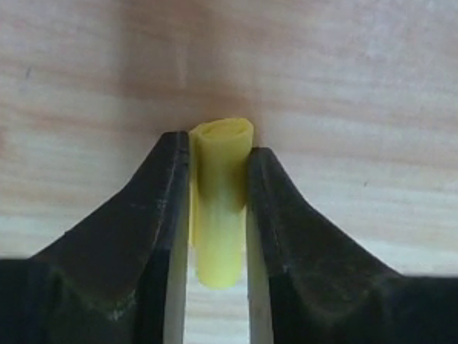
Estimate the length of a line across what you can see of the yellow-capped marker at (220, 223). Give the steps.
Physical span ≈ 3.9 cm
Edges: (219, 288), (222, 120)
Apparent span = √((222 − 219)² + (288 − 120)²) = 168 px
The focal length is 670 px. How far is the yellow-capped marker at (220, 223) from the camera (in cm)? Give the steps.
Distance = focal length × physical span / apparent span = 670 × 3.9 / 168 = 15.6 cm
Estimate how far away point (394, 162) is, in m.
0.158
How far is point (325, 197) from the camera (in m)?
0.162
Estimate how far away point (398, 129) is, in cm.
15.5
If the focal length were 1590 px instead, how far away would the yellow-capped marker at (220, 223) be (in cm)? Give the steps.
Distance = focal length × physical span / apparent span = 1590 × 3.9 / 168 = 36.9 cm
